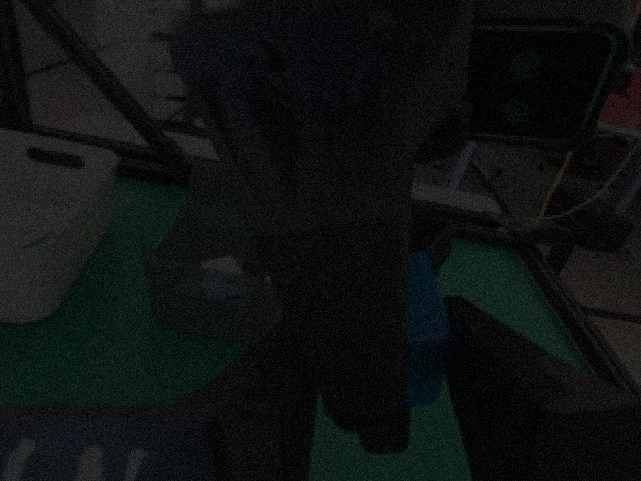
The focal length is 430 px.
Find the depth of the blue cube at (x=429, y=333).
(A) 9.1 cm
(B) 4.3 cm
A
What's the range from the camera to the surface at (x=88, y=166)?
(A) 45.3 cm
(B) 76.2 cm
A
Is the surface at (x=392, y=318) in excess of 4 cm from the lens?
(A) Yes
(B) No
A
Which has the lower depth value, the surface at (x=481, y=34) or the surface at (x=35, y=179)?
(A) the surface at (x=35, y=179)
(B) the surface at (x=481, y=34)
B
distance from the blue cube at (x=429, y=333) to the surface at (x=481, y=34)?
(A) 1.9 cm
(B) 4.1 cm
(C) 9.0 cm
C
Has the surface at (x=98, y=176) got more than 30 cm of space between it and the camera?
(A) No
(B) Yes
B
